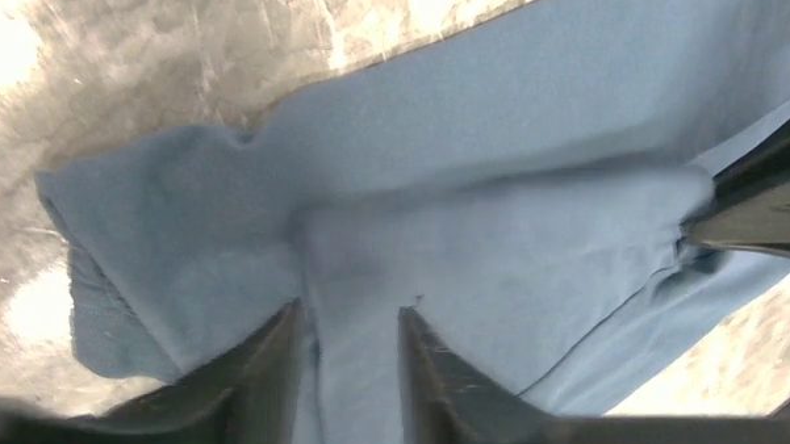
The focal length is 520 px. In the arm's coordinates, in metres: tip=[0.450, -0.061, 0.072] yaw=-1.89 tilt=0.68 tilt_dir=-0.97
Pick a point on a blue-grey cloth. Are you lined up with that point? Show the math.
Blue-grey cloth: at (501, 179)
Going straight down, the gripper lands at: (292, 257)
Gap right in the image: about 0.098 m
Gap up in the image: about 0.022 m
Image right, in the arm's axes = (cos(yaw), sin(yaw)) = (cos(-1.89), sin(-1.89)) = (-0.314, -0.949)
Image up, in the arm's axes = (-sin(yaw), cos(yaw)) = (0.949, -0.314)
Move = gap right * image right + gap up * image up = 0.098 * (-0.314, -0.949) + 0.022 * (0.949, -0.314) = (-0.010, -0.100) m
Target = tip + move = (0.450, -0.061) + (-0.010, -0.100) = (0.440, -0.161) m
Distance to move = sqrt((-0.010)^2 + (-0.100)^2) = 0.100 m
Lined up (within 0.02 m)? 0.100 >= 0.02, so no
